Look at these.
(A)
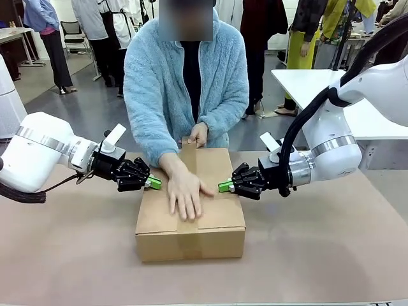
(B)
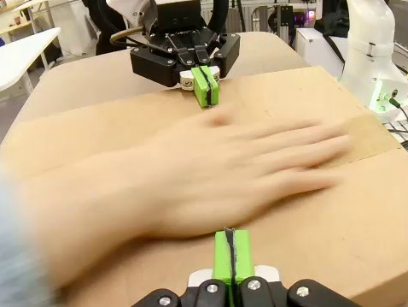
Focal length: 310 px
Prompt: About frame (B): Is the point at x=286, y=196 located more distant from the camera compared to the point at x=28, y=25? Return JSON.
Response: {"value": false}

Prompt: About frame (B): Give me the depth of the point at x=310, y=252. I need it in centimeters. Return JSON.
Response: {"value_cm": 16.1}

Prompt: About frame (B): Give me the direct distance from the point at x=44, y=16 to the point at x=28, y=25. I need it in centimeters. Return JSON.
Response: {"value_cm": 23.4}

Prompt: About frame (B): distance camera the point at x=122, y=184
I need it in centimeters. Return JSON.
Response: {"value_cm": 16.7}

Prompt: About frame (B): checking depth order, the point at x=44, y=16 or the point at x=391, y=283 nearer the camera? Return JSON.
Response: {"value": "point at x=391, y=283"}

